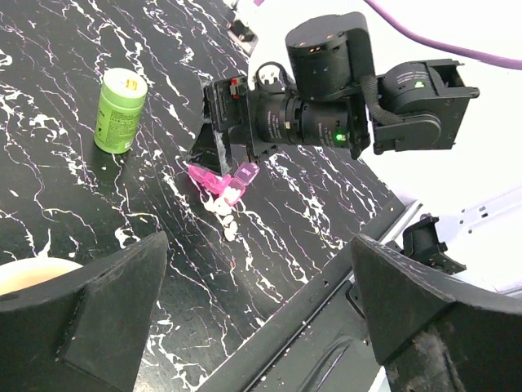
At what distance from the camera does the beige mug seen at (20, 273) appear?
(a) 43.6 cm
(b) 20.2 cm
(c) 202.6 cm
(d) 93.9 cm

(b) 20.2 cm

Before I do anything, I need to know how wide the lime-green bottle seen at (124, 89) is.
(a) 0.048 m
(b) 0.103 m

(a) 0.048 m

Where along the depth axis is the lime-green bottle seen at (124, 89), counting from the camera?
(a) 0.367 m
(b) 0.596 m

(a) 0.367 m

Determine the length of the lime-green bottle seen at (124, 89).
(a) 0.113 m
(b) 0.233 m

(a) 0.113 m

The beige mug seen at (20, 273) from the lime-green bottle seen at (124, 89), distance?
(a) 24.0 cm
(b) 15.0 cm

(a) 24.0 cm

